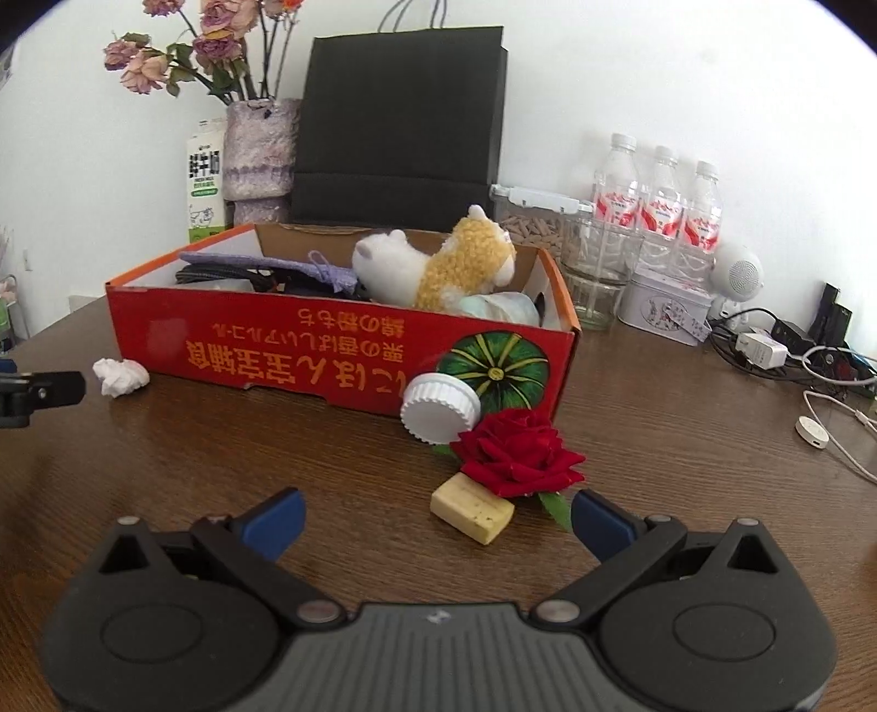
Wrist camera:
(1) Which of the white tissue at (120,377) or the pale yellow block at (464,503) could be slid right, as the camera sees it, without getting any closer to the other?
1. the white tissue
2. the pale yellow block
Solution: 2. the pale yellow block
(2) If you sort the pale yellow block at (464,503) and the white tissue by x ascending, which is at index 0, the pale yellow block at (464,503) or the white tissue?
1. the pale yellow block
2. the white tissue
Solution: 2. the white tissue
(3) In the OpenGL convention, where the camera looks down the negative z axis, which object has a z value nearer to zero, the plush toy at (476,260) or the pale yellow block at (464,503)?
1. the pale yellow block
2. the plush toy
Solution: 1. the pale yellow block
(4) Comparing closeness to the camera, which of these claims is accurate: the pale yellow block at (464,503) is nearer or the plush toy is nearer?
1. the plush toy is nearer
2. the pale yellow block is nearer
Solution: 2. the pale yellow block is nearer
